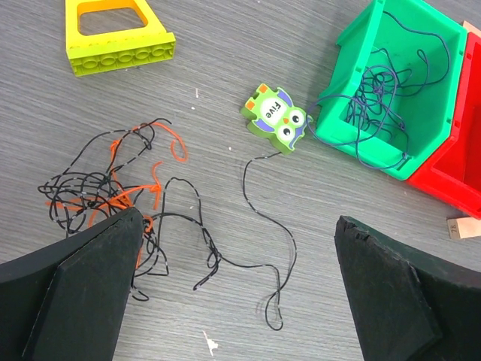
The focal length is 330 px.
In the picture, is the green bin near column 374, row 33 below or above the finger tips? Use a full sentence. In the picture, the green bin near column 374, row 33 is above the finger tips.
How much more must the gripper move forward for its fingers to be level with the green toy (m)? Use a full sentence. Along the tool axis, the green toy sits beyond the tool tip by 0.181 m.
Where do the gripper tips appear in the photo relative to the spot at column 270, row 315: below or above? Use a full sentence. The gripper tips appear above the spot at column 270, row 315 in the photo.
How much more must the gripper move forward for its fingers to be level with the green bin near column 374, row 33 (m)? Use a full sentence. Along the tool axis, the green bin near column 374, row 33 sits beyond the tool tip by 0.236 m.
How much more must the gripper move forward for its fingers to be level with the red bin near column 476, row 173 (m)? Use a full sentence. Along the tool axis, the red bin near column 476, row 173 sits beyond the tool tip by 0.188 m.
